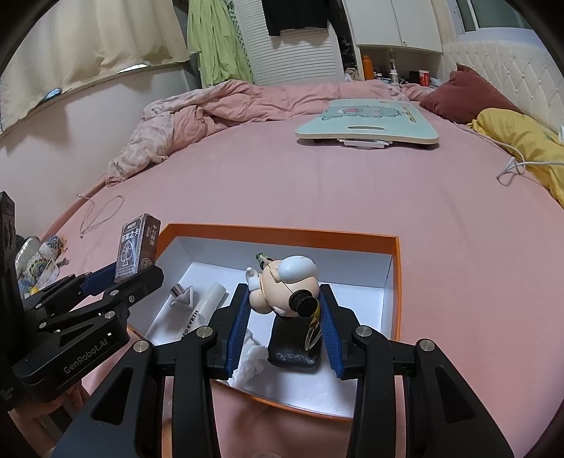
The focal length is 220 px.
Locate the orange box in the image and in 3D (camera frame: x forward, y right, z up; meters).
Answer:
(282, 230), at (0.180, 0.000, 0.004)

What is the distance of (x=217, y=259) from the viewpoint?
0.789ft

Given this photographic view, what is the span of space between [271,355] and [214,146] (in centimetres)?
76.7

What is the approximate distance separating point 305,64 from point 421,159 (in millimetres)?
1264

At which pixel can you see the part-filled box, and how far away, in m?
[396,281], 0.128 m

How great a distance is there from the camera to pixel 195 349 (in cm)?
6.4

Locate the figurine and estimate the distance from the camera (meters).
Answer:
(282,286), 0.103 meters

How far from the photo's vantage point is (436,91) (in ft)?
1.91

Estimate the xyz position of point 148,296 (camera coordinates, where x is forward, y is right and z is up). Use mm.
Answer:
(204, -149, -68)

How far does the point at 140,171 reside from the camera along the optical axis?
2.546ft

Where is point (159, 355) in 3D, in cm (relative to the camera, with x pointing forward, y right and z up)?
(6.3, -4.6, -4.5)

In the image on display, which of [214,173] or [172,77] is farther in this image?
[172,77]

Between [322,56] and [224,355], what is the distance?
5.304 feet

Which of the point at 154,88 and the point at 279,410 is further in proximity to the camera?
the point at 154,88

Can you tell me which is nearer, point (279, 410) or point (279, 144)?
point (279, 410)

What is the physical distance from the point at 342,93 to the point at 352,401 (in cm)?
110.5

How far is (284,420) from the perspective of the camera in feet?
0.38

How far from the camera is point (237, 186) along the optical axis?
42.1 centimetres

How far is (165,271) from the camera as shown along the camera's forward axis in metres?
0.23

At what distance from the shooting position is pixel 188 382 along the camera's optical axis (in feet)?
0.16
